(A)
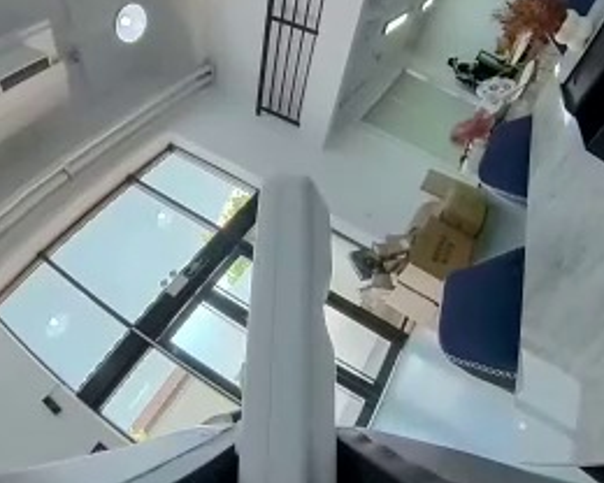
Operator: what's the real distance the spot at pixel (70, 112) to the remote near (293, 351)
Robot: 5.31 metres
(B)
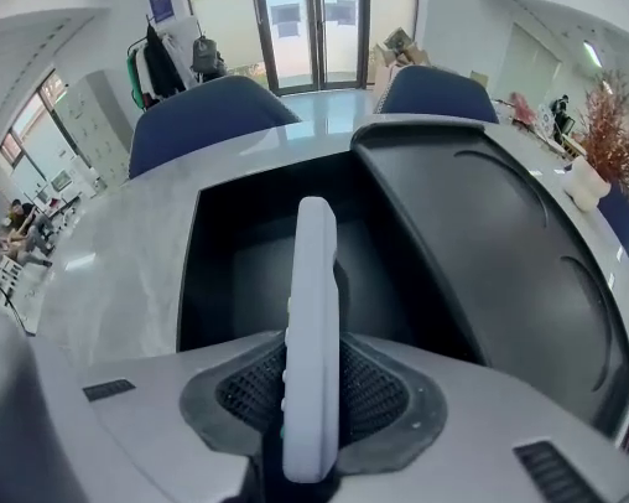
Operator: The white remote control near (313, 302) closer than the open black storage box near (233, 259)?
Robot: yep
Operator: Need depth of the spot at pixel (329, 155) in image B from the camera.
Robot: 0.13 metres
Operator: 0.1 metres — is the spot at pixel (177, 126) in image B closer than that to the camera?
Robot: nope
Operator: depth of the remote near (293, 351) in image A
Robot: 0.09 metres
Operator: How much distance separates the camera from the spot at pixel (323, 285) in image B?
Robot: 0.09 metres
